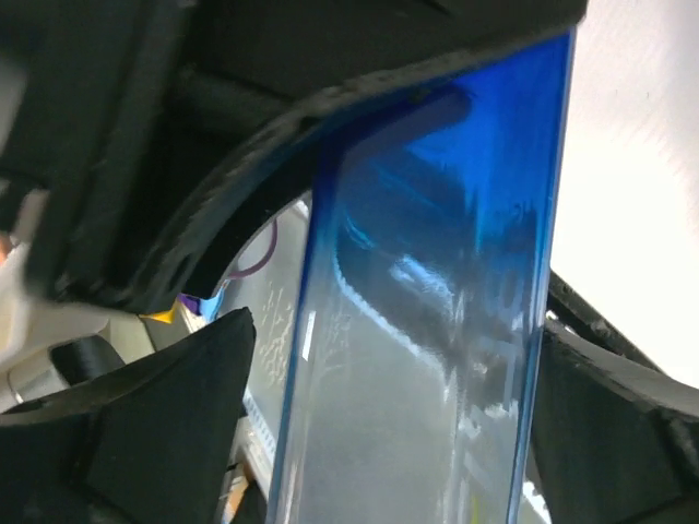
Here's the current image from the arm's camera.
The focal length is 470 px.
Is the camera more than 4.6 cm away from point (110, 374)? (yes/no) yes
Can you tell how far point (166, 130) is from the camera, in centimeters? 9.4 cm
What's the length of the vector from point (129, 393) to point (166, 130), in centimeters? 5.0 cm
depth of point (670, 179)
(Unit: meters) 0.236 m
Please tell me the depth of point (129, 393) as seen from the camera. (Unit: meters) 0.084 m
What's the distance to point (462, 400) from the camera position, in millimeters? 117 mm
